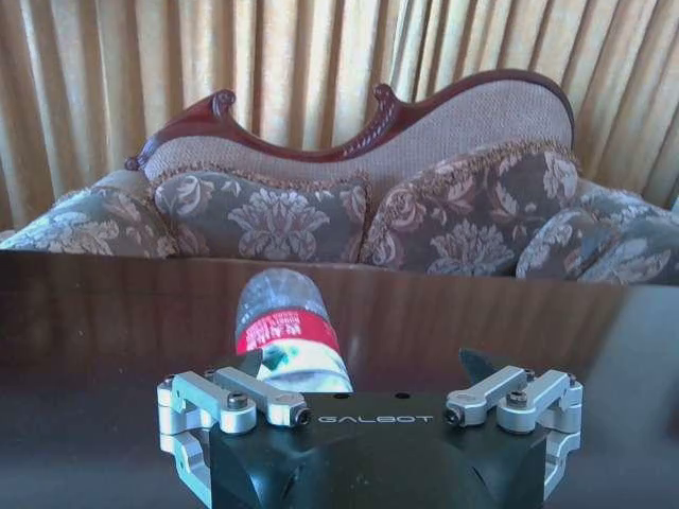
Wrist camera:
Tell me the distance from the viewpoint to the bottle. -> Around 24.9 cm.
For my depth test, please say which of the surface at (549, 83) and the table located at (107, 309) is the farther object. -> The surface at (549, 83).
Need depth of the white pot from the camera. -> I can't see the white pot here.
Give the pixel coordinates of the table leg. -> I don't see the table leg anywhere in the frame.
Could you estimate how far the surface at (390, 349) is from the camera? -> Around 33.9 cm.
